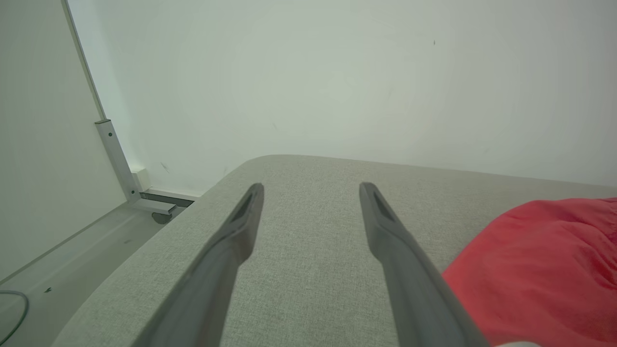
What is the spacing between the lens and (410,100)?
0.585 metres

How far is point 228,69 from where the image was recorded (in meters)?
0.666

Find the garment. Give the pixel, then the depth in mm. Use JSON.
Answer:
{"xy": [540, 270], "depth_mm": 182}

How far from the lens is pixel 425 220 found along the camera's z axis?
0.310m

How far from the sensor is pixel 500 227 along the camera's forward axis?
255mm

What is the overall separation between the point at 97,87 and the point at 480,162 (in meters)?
1.168

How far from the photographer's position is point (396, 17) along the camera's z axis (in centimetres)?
52.1

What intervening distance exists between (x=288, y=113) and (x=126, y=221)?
75.1 centimetres

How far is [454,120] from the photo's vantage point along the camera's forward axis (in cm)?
58.0

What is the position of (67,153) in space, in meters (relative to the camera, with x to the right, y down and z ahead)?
(-0.714, -0.090, 0.668)

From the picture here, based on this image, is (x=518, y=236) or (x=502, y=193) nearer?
(x=518, y=236)

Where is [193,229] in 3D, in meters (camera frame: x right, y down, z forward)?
(-0.162, 0.064, 0.331)

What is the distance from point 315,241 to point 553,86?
65.4 centimetres

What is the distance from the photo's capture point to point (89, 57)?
692 millimetres

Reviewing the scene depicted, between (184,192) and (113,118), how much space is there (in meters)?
0.349

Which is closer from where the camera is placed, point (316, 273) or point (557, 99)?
point (316, 273)

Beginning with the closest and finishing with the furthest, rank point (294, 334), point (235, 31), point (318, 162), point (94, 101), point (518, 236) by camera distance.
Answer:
point (294, 334), point (518, 236), point (318, 162), point (235, 31), point (94, 101)

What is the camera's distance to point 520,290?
6.80 inches
